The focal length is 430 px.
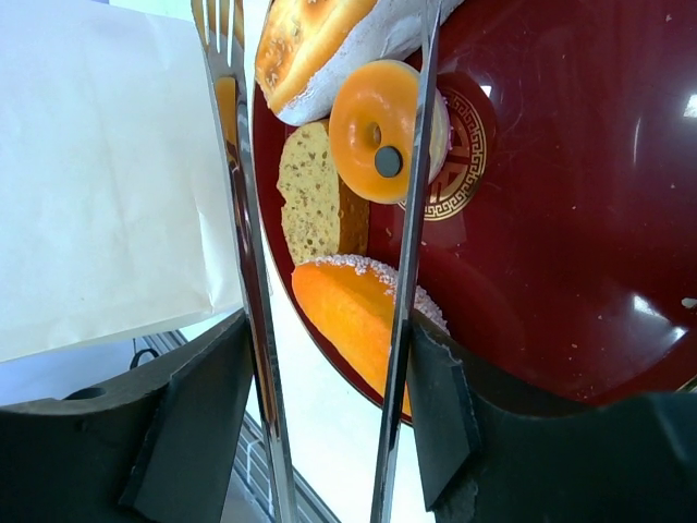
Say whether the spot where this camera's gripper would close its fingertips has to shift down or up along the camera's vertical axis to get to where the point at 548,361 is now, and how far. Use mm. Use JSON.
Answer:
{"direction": "down", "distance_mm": 27}

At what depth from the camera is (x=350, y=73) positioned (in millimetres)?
220

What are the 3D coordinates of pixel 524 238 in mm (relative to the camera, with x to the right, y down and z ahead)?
(81, -14, 197)

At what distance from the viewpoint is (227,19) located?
11.5 cm

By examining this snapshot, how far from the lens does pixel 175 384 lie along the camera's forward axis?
0.081 meters

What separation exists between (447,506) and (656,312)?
0.127m

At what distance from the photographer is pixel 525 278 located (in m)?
0.200

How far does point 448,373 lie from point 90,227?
0.296m

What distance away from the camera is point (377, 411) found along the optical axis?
0.309 m

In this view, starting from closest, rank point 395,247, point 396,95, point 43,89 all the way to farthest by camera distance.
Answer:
point 396,95, point 395,247, point 43,89

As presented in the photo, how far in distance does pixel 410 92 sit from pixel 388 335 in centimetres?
11.4

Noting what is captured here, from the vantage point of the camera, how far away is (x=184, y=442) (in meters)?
0.084

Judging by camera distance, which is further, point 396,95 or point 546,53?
point 396,95

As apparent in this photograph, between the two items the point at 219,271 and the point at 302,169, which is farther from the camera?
the point at 219,271

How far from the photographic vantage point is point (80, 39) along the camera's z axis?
1.030 ft

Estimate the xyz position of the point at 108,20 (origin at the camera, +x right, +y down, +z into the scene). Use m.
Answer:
(-0.190, -0.196, 0.333)

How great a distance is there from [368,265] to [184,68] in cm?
26.5

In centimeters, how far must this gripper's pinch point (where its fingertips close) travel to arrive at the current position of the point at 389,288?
8.1

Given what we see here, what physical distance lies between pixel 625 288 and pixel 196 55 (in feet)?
1.251

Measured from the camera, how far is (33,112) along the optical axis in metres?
0.283

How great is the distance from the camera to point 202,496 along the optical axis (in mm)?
94

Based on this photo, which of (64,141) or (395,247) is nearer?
(395,247)

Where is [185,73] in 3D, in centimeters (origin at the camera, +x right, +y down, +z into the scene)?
(-14.2, -16.9, 36.9)

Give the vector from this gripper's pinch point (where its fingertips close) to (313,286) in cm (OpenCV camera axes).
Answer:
(-1.4, -0.6, 9.4)

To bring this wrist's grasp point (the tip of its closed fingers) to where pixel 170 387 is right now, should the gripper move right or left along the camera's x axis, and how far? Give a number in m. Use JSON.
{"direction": "left", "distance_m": 0.027}

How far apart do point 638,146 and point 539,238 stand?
0.052m

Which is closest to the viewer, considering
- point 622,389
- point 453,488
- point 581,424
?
point 581,424
